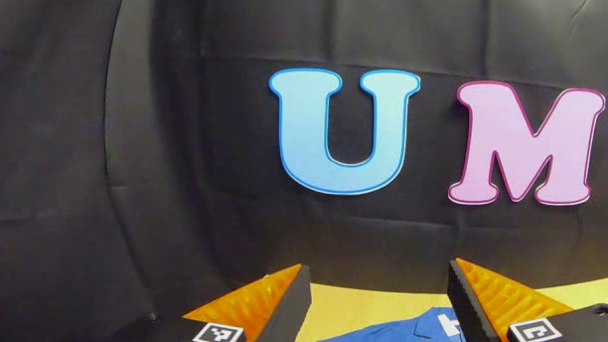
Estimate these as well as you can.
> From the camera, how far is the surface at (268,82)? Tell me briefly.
I'd say 70.2 centimetres.
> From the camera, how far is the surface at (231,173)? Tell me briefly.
I'd say 80.5 centimetres.
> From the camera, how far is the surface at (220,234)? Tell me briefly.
I'd say 87.7 centimetres.
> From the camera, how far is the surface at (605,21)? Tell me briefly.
I'd say 37.7 centimetres.
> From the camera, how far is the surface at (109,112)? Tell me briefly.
I'd say 72.0 centimetres.
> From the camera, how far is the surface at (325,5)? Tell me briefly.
I'd say 61.2 centimetres.
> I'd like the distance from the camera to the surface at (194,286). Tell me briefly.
Depth: 87.2 centimetres.
